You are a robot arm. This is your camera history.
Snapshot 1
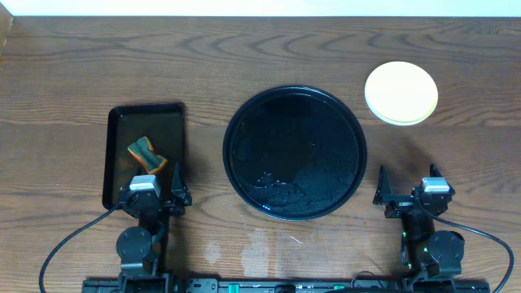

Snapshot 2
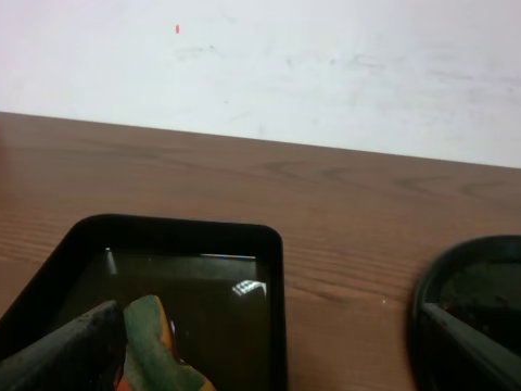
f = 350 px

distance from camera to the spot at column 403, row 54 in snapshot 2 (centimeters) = 52
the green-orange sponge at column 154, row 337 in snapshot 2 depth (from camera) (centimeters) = 24
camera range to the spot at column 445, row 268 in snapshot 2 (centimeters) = 34
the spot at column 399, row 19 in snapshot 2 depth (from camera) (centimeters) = 50
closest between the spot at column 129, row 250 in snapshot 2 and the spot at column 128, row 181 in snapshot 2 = spot at column 129, row 250 in snapshot 2
